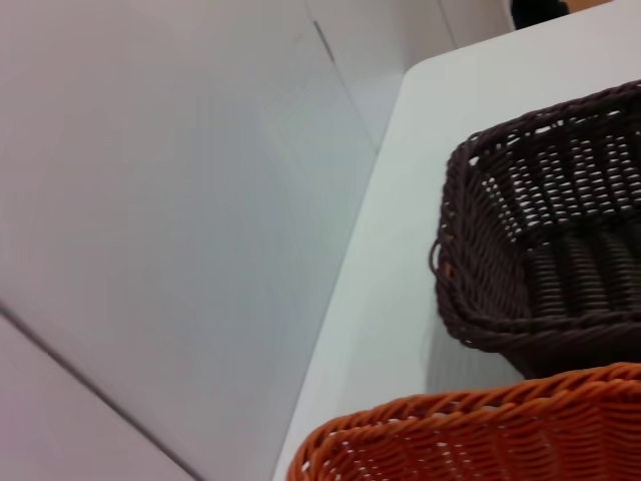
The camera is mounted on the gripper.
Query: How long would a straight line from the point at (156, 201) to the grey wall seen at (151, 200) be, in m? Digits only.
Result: 0.004
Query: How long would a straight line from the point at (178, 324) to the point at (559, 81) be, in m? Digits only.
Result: 0.519
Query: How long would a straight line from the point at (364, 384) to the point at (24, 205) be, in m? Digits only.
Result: 0.299
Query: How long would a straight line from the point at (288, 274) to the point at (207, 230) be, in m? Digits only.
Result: 0.108
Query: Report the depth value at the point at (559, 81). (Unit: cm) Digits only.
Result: 69.1
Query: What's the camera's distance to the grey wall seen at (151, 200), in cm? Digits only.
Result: 40.1
